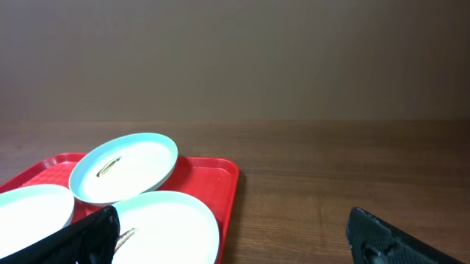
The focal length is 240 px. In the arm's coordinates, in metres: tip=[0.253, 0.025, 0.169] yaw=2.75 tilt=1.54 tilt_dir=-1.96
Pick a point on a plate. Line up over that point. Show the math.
Plate: pixel (173, 238)
Going straight down, the gripper lands: below the image
Offset right in the image ≈ -0.088 m
Offset up in the image ≈ 0.142 m
Image right, in the arm's axes = (cos(yaw), sin(yaw)) = (cos(2.75), sin(2.75)) = (-0.924, 0.382)
Image up, in the arm's axes = (-sin(yaw), cos(yaw)) = (-0.382, -0.924)
Move = offset right × image right + offset up × image up = -0.088 × (-0.924, 0.382) + 0.142 × (-0.382, -0.924) = (0.027, -0.165) m
New position = tip + move = (0.253, 0.025) + (0.027, -0.165) = (0.280, -0.140) m
Length of the move = √(0.027² + (-0.165)²) = 0.167 m
Lined up before the move (within 0.02 m)? 0.167 ≥ 0.02, so no
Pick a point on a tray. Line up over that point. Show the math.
Tray: pixel (203, 178)
Going straight down, the gripper lands: below the image
Offset right in the image ≈ -0.065 m
Offset up in the image ≈ 0.267 m
Image right, in the arm's axes = (cos(yaw), sin(yaw)) = (cos(2.75), sin(2.75)) = (-0.924, 0.382)
Image up, in the arm's axes = (-sin(yaw), cos(yaw)) = (-0.382, -0.924)
Move = offset right × image right + offset up × image up = -0.065 × (-0.924, 0.382) + 0.267 × (-0.382, -0.924) = (-0.042, -0.272) m
New position = tip + move = (0.253, 0.025) + (-0.042, -0.272) = (0.211, -0.247) m
Length of the move = √((-0.042)² + (-0.272)²) = 0.275 m
Lined up before the move (within 0.02 m)? 0.275 ≥ 0.02, so no
